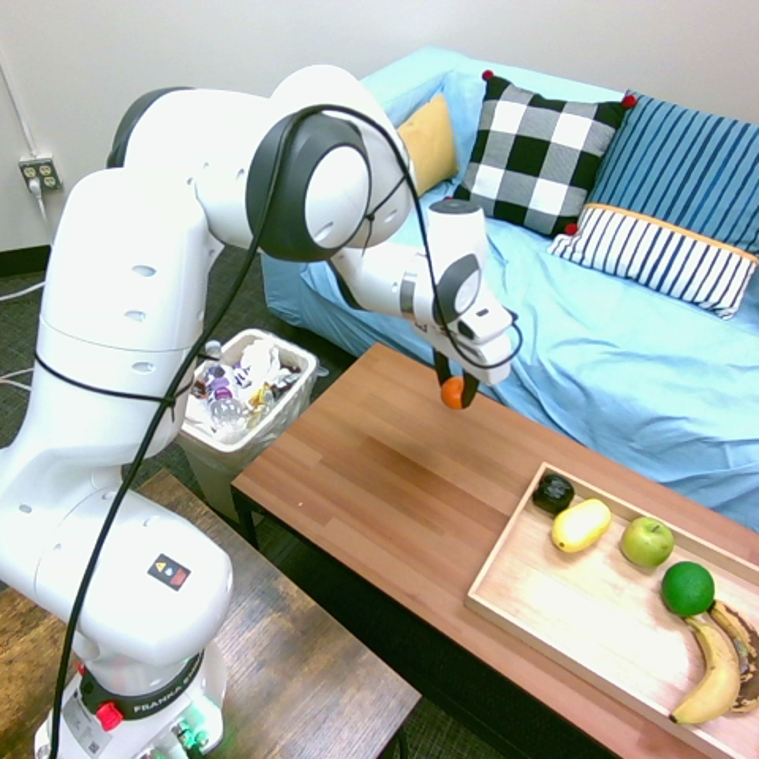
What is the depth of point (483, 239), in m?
0.812
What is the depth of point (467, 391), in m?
0.978
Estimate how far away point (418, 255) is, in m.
0.778
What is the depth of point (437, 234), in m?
0.784
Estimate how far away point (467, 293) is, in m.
0.768
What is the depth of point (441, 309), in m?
0.763
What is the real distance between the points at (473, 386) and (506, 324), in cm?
14.4
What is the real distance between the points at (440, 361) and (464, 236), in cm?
27.5
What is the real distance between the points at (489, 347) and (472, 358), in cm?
5.5
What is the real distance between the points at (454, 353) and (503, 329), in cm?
10.8
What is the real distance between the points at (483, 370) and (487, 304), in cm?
9.6
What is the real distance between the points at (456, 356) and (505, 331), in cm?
10.6
